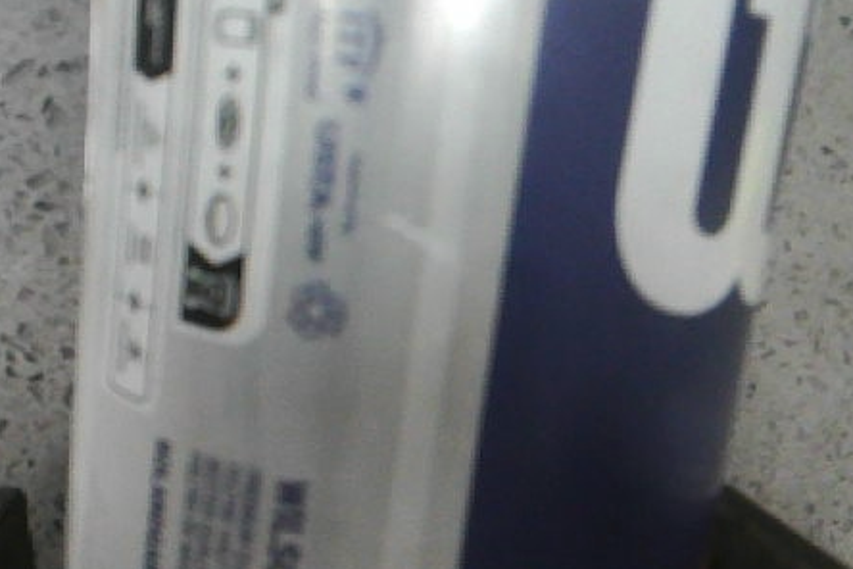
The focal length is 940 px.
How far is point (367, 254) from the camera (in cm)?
7.0
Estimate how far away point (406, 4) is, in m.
0.066
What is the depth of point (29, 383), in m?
0.138
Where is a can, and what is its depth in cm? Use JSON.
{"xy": [440, 118], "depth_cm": 6.8}
